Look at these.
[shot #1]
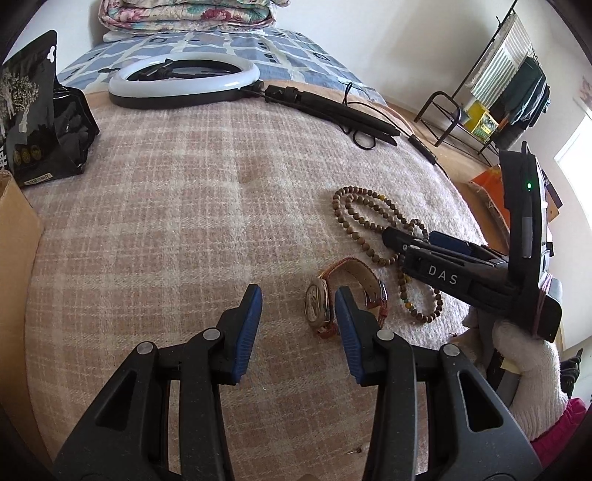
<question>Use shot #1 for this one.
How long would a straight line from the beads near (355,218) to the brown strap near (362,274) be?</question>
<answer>5.9 cm</answer>
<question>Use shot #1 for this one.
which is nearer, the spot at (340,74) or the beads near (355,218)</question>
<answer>The beads near (355,218)</answer>
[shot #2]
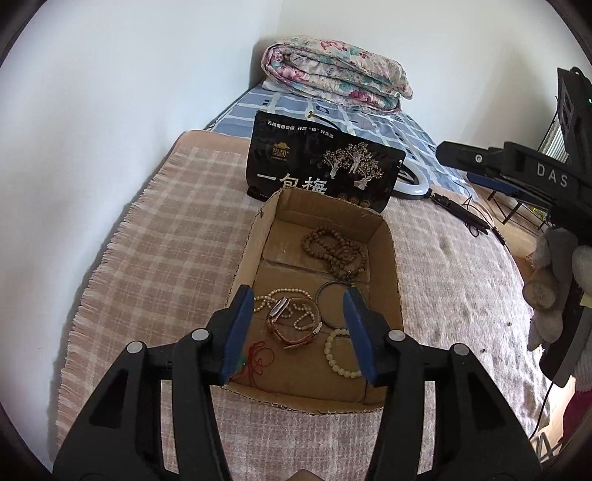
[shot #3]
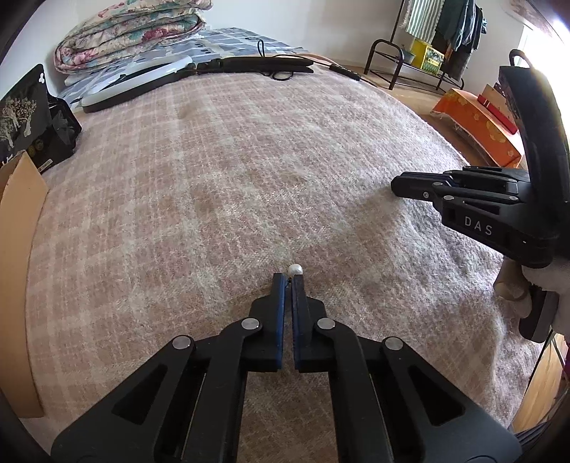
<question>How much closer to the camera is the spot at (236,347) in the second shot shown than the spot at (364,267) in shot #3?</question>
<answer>5.6 cm</answer>
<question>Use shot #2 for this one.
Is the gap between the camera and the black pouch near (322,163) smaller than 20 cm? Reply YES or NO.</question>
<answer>NO</answer>
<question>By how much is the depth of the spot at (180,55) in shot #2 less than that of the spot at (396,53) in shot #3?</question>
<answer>103.3 cm</answer>
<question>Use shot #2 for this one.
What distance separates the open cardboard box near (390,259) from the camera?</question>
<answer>27.3 cm</answer>
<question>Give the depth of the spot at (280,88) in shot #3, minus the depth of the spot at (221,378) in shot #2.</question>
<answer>21.8 cm</answer>
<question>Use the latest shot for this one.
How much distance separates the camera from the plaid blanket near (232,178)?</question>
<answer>16.5 cm</answer>
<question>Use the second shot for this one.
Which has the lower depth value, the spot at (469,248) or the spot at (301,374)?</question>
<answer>The spot at (301,374)</answer>
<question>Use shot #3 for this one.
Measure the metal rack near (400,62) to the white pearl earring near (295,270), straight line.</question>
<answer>181.7 cm</answer>
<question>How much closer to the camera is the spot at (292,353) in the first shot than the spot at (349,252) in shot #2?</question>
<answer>19.8 cm</answer>
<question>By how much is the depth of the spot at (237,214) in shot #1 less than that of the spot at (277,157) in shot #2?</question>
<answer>15.7 cm</answer>
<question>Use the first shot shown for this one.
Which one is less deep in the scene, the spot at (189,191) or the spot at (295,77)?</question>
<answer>The spot at (189,191)</answer>
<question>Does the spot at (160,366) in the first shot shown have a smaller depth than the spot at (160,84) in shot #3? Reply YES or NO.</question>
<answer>YES</answer>
